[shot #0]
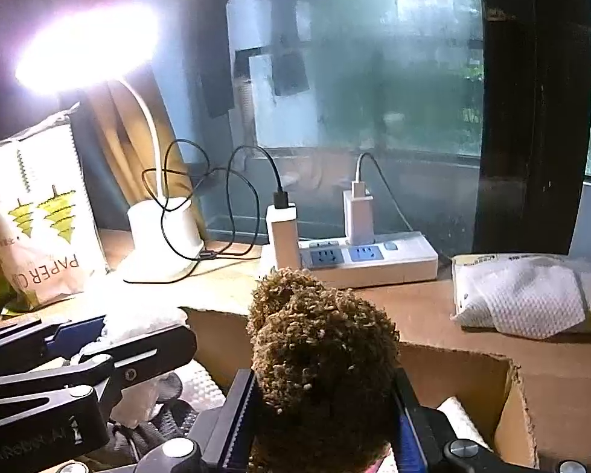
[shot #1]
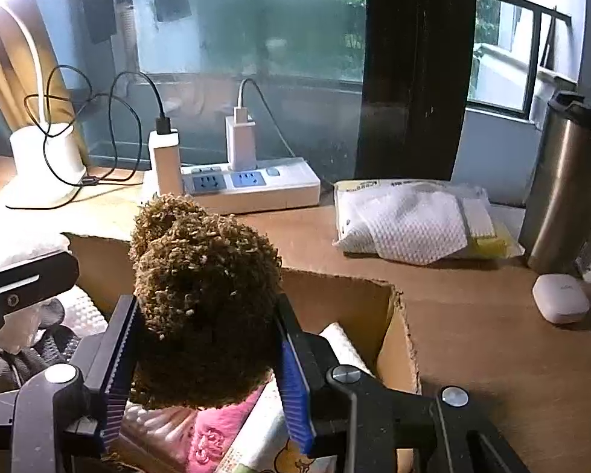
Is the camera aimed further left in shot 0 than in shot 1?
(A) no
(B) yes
B

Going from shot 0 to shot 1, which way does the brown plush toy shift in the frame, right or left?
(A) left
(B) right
A

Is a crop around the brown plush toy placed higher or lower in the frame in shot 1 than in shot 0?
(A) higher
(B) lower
A

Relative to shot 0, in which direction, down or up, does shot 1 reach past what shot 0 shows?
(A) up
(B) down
B

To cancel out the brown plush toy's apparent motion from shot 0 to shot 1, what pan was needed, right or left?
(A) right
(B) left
B

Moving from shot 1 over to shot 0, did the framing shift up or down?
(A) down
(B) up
B

